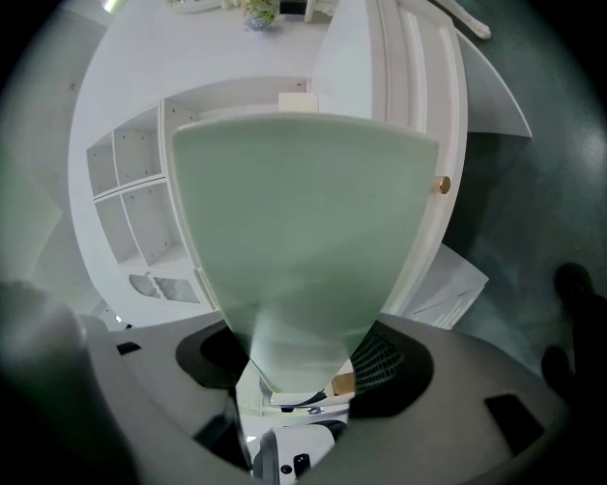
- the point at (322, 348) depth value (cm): 6.3
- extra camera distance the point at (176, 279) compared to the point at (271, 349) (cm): 51.2
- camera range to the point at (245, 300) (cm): 4.8
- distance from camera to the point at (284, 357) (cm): 6.8
